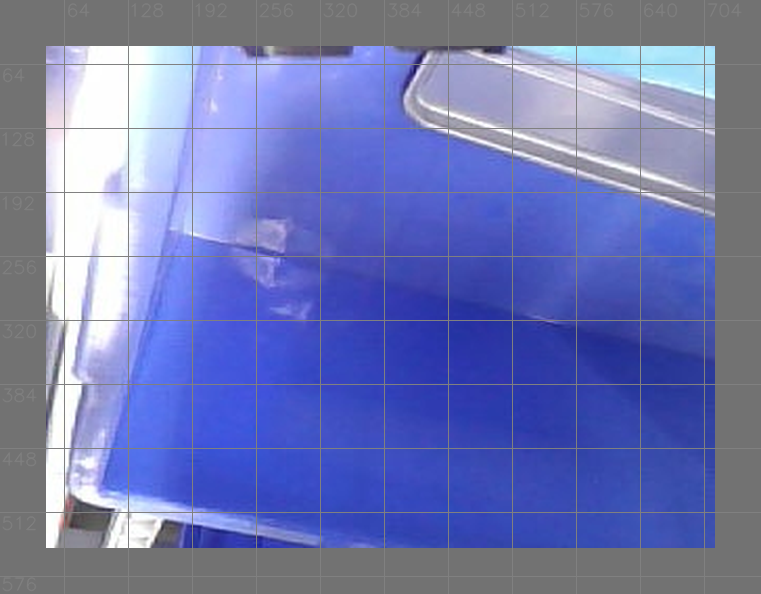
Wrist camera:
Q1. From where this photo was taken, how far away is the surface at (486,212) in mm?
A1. about 568 mm

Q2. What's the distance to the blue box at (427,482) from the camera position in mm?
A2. about 546 mm

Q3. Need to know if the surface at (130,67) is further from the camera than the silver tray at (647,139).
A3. no

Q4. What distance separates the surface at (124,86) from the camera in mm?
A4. about 287 mm

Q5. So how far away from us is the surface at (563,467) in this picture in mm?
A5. about 583 mm

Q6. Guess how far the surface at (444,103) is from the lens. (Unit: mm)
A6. about 503 mm

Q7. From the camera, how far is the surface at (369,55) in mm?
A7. about 484 mm

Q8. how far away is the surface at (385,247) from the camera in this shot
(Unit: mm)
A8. about 592 mm

